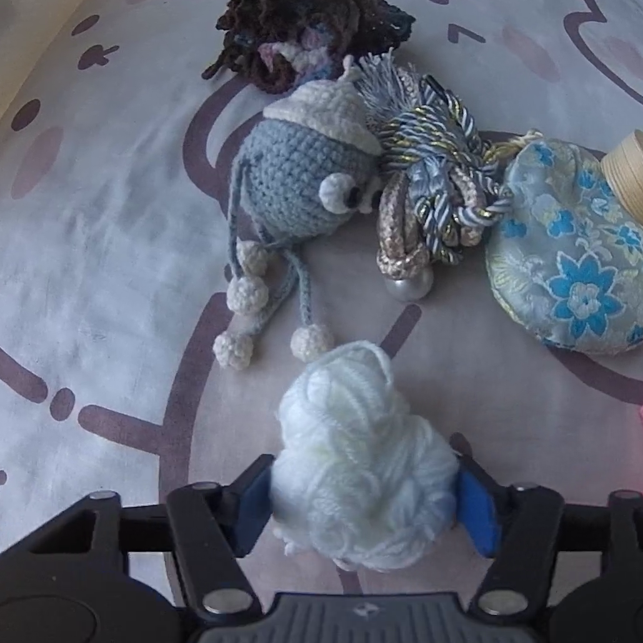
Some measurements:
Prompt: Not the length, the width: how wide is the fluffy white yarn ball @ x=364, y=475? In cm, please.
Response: 5.0

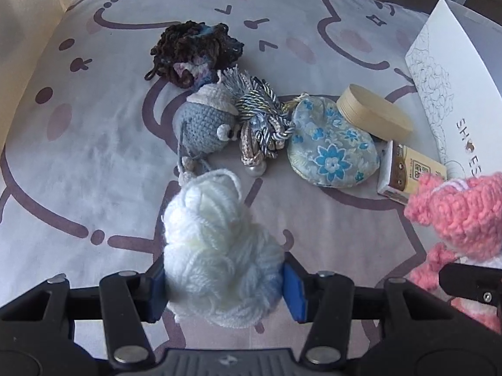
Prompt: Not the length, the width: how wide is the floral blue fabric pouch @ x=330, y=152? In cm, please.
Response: 8.5

